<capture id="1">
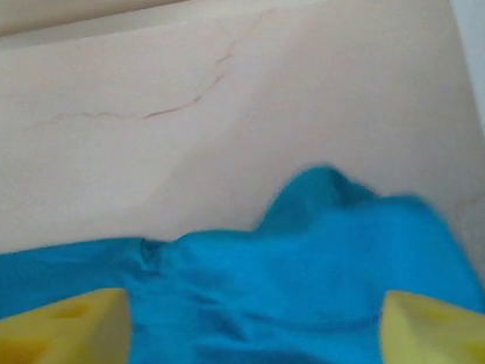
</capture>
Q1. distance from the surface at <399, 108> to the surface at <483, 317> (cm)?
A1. Straight line: 19.4 cm.

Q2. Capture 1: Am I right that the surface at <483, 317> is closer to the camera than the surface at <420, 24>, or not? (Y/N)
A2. Y

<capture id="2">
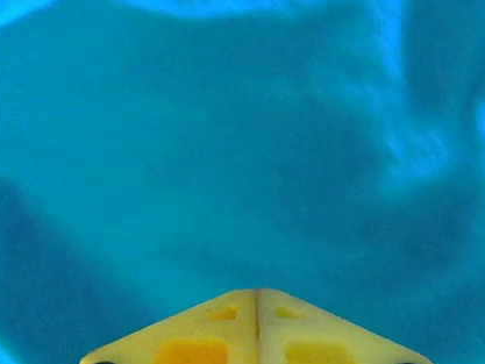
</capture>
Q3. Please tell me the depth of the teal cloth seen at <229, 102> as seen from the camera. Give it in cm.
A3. I'd say 9.8 cm.

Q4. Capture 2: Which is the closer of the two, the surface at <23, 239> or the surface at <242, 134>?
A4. That's the surface at <242, 134>.

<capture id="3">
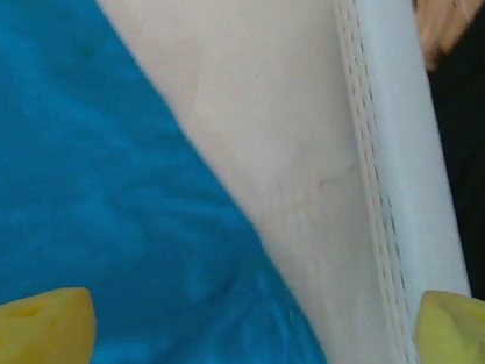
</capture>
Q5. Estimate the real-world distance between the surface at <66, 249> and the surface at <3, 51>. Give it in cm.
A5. Somewhere around 9.2 cm.

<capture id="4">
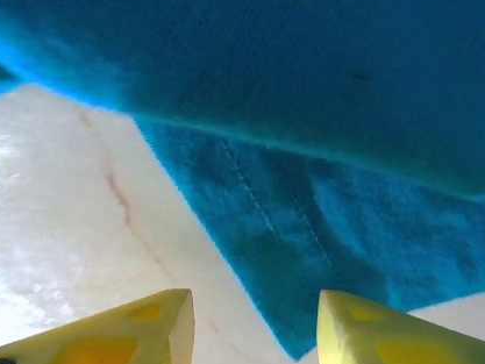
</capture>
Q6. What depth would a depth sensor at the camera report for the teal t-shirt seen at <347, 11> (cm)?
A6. It's about 6.7 cm away.

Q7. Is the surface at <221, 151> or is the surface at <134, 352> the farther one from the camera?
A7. the surface at <221, 151>

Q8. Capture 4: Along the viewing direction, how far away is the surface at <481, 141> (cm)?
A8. About 7.6 cm from the camera.

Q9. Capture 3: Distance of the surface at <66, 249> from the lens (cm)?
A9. Depth: 19.5 cm.

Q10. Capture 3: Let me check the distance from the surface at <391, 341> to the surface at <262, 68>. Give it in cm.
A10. Roughly 14.5 cm in a straight line.

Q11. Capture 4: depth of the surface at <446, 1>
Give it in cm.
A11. That's 6.9 cm.

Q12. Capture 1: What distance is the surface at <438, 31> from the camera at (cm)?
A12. The camera is 25.9 cm from the surface at <438, 31>.

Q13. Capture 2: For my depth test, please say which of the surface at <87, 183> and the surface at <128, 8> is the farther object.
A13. The surface at <87, 183> is farther.

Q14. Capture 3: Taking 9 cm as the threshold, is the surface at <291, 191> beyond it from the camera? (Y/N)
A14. Y

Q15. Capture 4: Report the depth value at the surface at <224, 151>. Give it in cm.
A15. Maybe 9.1 cm.

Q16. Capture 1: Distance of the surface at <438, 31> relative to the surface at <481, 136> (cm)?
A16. My estimate is 6.9 cm.

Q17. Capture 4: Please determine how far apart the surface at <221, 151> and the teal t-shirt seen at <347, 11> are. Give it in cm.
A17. Best guess: 3.7 cm.

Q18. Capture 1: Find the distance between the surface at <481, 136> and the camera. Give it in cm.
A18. It's about 24.0 cm away.

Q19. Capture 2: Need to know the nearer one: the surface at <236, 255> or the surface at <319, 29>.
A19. Pretty sure it's the surface at <319, 29>.

